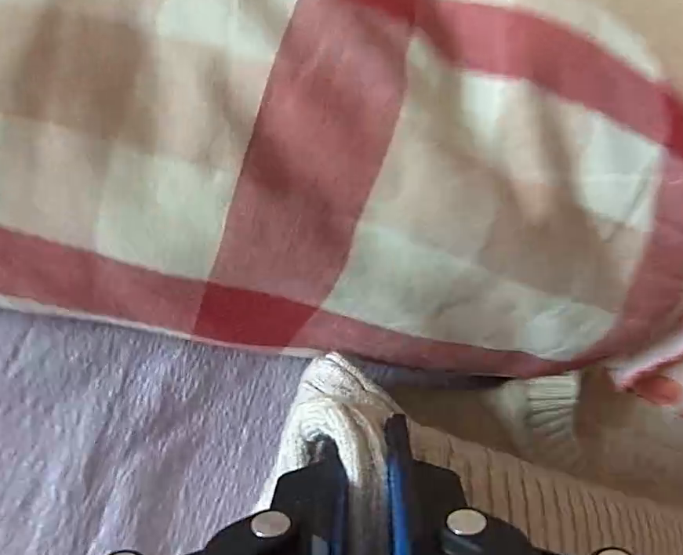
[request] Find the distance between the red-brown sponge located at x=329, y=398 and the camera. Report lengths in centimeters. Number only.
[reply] Red-brown sponge not found
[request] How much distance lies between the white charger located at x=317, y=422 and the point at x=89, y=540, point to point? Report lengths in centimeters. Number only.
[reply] Can't see any white charger
